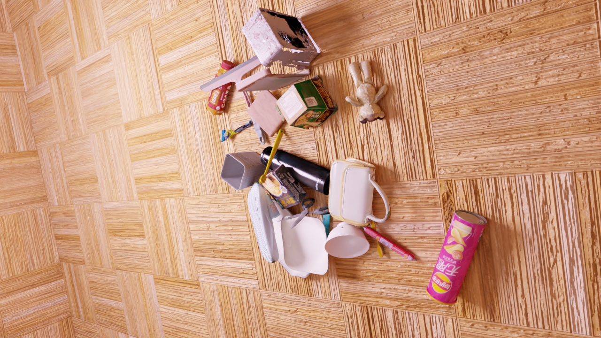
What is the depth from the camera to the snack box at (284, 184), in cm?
123.1
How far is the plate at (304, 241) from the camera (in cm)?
121.7
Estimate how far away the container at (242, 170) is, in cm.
131.9
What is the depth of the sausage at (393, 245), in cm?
108.7
